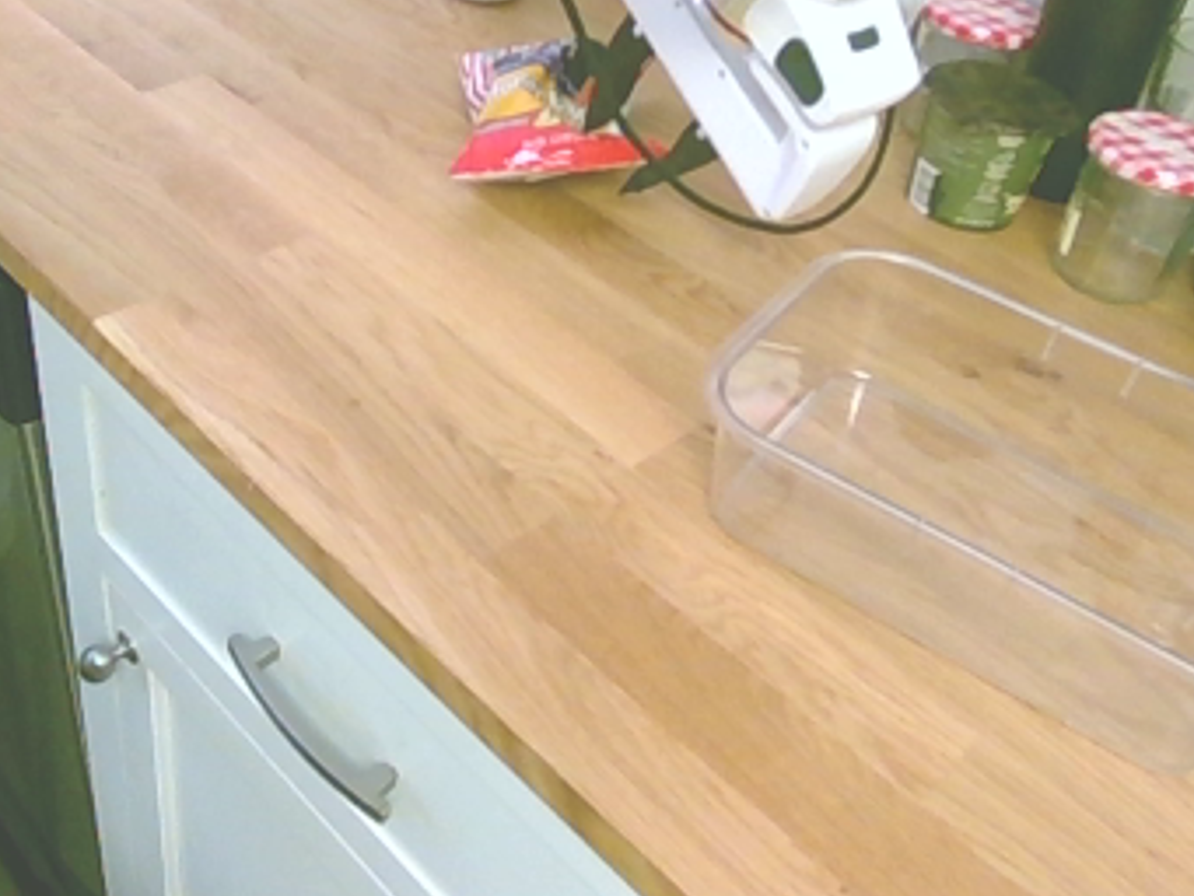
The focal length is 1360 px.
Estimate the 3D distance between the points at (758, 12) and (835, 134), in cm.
7.2
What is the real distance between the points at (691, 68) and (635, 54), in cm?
5.3
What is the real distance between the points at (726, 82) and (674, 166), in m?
0.075
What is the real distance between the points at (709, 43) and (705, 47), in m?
0.003
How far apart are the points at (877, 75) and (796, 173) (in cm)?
6.0
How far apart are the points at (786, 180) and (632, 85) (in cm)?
14.8
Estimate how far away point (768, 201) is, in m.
0.694
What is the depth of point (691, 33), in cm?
70.6
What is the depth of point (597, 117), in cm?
80.9
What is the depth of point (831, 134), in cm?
65.6
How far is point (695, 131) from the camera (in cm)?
73.7
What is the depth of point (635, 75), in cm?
77.7
